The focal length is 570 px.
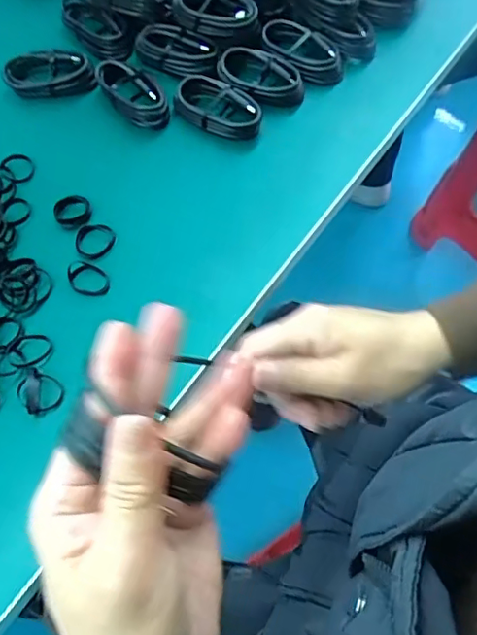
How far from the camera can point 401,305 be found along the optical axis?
1.244 metres

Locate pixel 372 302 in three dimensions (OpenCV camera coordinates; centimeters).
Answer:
(29.9, -3.3, 126.2)

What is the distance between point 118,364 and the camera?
0.732 ft

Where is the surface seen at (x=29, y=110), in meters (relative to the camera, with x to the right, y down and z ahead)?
(-0.169, -0.168, 0.461)

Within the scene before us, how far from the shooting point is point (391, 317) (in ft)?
1.071

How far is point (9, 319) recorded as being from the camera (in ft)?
1.257

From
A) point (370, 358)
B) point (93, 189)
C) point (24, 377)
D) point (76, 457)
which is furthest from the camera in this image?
point (93, 189)

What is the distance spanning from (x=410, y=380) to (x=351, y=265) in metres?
0.980

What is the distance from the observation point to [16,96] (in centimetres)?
46.6

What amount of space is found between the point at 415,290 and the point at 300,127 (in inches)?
33.67

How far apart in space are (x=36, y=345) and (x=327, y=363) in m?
0.195

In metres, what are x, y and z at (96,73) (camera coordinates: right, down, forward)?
(-0.114, -0.197, 0.459)

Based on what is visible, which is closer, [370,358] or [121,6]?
[370,358]

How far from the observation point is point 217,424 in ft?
0.735

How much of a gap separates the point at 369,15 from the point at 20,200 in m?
0.323

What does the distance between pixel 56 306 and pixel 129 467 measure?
0.218 metres

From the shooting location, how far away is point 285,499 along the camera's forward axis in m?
0.949

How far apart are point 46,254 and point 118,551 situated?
26.4 cm

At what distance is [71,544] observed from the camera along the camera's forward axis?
20.6 cm

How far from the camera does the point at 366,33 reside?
1.567 feet

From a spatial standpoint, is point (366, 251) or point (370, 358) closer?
point (370, 358)

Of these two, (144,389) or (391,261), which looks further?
(391,261)

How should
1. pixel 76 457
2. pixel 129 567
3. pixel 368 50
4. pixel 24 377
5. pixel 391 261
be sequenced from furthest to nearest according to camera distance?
pixel 391 261, pixel 368 50, pixel 24 377, pixel 76 457, pixel 129 567
